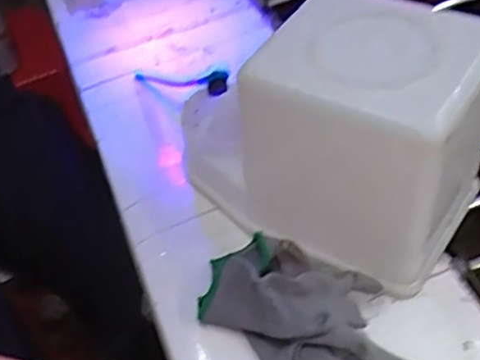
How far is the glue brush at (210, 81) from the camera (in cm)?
66.4
